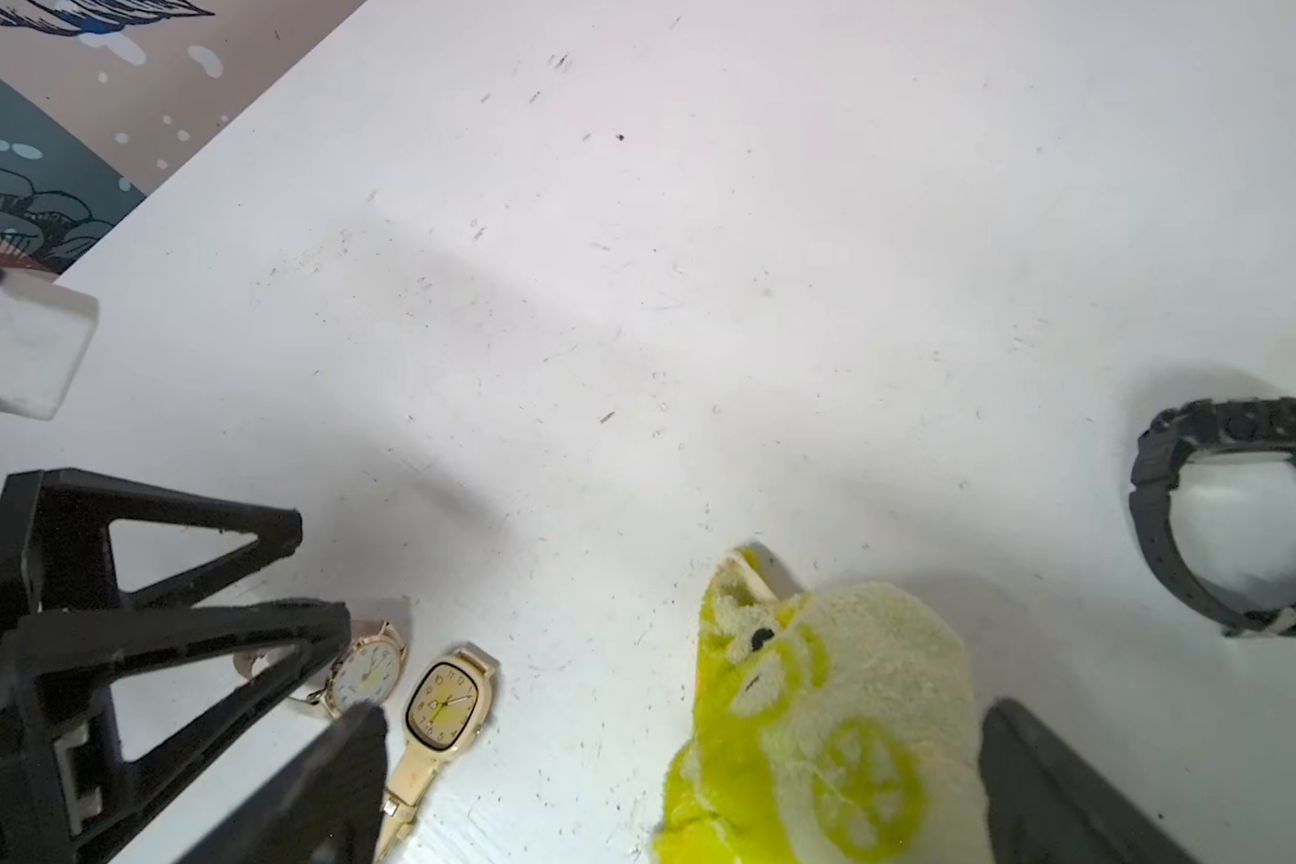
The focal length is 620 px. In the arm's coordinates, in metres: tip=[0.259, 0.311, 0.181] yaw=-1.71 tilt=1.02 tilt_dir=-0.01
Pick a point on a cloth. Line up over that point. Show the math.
Cloth: at (837, 751)
Where the gripper would land: (754, 755)
Error right in the picture ≈ 0.024 m
Error up in the picture ≈ 0.001 m
Picture right, in the arm's axes = (cos(yaw), sin(yaw)) = (cos(-1.71), sin(-1.71)) = (-0.139, -0.990)
Picture up, in the arm's axes = (-sin(yaw), cos(yaw)) = (0.990, -0.139)
Move = error right * picture right + error up * picture up = 0.024 * (-0.139, -0.990) + 0.001 * (0.990, -0.139) = (-0.002, -0.024) m
Target = tip + move = (0.259, 0.311) + (-0.002, -0.024) = (0.257, 0.287) m
Length of the move = sqrt((-0.002)^2 + (-0.024)^2) = 0.024 m
Lined up already (within 0.02 m)? 0.024 >= 0.02, so no
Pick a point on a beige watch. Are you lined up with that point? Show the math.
Beige watch: at (448, 710)
Where the gripper would land: (754, 755)
Error right in the picture ≈ -0.132 m
Error up in the picture ≈ 0.016 m
Picture right, in the arm's axes = (cos(yaw), sin(yaw)) = (cos(-1.71), sin(-1.71)) = (-0.139, -0.990)
Picture up, in the arm's axes = (-sin(yaw), cos(yaw)) = (0.990, -0.139)
Move = error right * picture right + error up * picture up = -0.132 * (-0.139, -0.990) + 0.016 * (0.990, -0.139) = (0.034, 0.128) m
Target = tip + move = (0.259, 0.311) + (0.034, 0.128) = (0.293, 0.439) m
Length of the move = sqrt(0.034^2 + 0.128^2) = 0.132 m
Lined up (within 0.02 m)? 0.132 >= 0.02, so no
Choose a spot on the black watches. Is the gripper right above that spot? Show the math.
Black watches: at (1256, 422)
Where the gripper would land: (754, 755)
Error right in the picture ≈ 0.178 m
Error up in the picture ≈ 0.096 m
Picture right, in the arm's axes = (cos(yaw), sin(yaw)) = (cos(-1.71), sin(-1.71)) = (-0.139, -0.990)
Picture up, in the arm's axes = (-sin(yaw), cos(yaw)) = (0.990, -0.139)
Move = error right * picture right + error up * picture up = 0.178 * (-0.139, -0.990) + 0.096 * (0.990, -0.139) = (0.070, -0.190) m
Target = tip + move = (0.259, 0.311) + (0.070, -0.190) = (0.329, 0.121) m
Length of the move = sqrt(0.070^2 + (-0.190)^2) = 0.202 m
Lined up (within 0.02 m)? 0.202 >= 0.02, so no
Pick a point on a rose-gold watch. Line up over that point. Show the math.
Rose-gold watch: at (372, 666)
Where the gripper would land: (754, 755)
Error right in the picture ≈ -0.167 m
Error up in the picture ≈ 0.031 m
Picture right, in the arm's axes = (cos(yaw), sin(yaw)) = (cos(-1.71), sin(-1.71)) = (-0.139, -0.990)
Picture up, in the arm's axes = (-sin(yaw), cos(yaw)) = (0.990, -0.139)
Move = error right * picture right + error up * picture up = -0.167 * (-0.139, -0.990) + 0.031 * (0.990, -0.139) = (0.054, 0.161) m
Target = tip + move = (0.259, 0.311) + (0.054, 0.161) = (0.313, 0.472) m
Length of the move = sqrt(0.054^2 + 0.161^2) = 0.170 m
Lined up already (within 0.02 m)? 0.170 >= 0.02, so no
